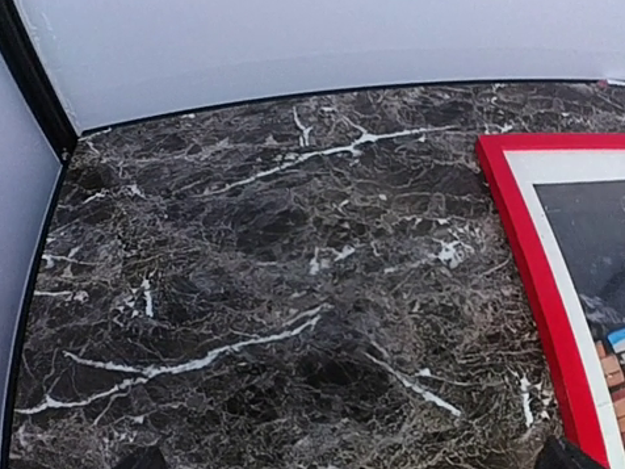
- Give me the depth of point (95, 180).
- around 47.1 centimeters
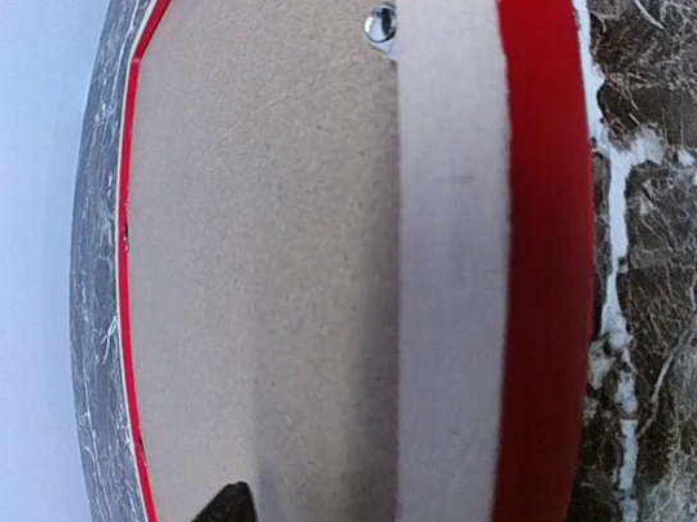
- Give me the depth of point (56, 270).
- around 53.0 centimeters
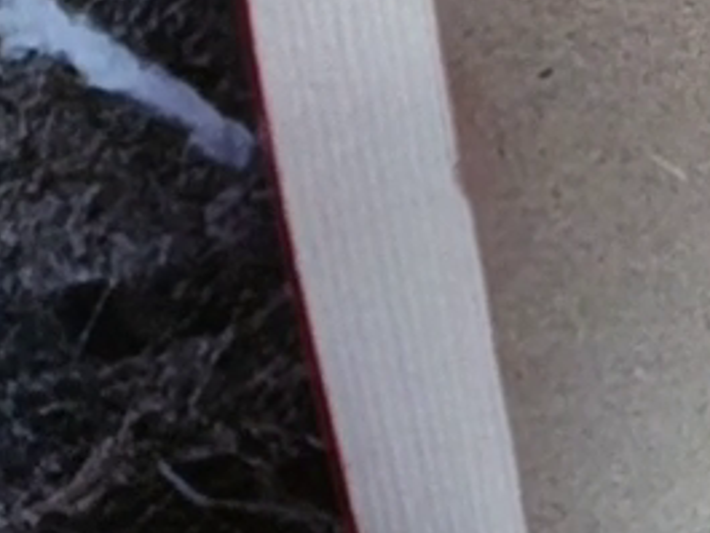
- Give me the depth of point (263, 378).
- around 9.6 centimeters
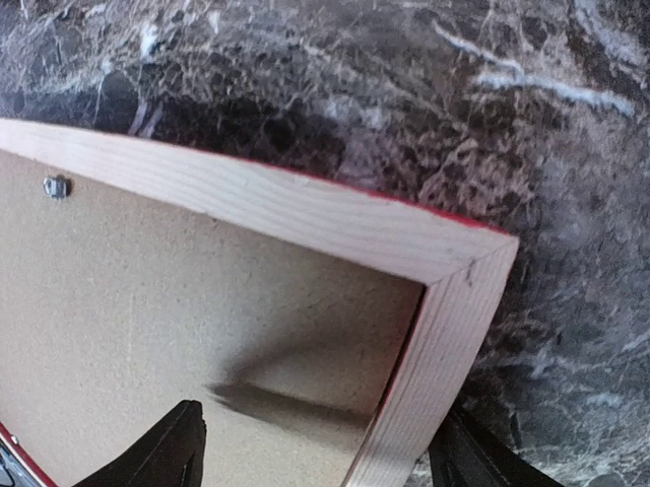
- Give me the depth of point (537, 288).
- around 8.0 centimeters
